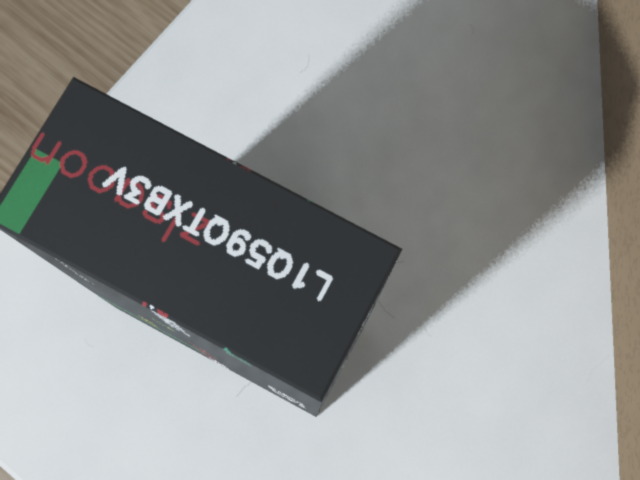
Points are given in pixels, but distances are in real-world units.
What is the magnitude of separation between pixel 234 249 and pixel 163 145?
29mm

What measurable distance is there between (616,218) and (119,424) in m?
0.200

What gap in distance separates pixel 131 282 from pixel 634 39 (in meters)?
0.218

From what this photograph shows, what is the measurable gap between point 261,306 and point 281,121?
0.178 meters

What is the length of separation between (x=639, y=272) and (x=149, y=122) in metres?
0.193

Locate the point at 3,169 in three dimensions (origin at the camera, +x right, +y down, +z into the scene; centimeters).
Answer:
(-41.2, -9.2, 124.5)

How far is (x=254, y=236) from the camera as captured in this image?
213 mm

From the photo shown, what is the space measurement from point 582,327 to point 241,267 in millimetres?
192

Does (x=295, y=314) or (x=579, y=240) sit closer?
(x=295, y=314)

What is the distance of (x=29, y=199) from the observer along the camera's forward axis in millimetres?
214

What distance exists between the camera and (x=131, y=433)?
1.154 ft

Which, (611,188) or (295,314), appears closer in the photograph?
(295,314)

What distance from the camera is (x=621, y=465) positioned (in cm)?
34.8

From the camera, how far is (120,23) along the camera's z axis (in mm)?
1288

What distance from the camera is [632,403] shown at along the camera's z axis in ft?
1.107

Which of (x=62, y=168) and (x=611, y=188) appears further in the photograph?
(x=611, y=188)

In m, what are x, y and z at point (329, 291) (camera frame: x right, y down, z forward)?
(0.002, 0.011, 0.211)

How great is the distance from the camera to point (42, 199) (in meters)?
0.214

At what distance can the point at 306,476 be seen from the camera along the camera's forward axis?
0.349 meters

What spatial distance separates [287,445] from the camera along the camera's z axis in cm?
35.1

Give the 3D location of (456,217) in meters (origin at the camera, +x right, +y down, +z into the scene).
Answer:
(0.053, -0.009, 0.370)
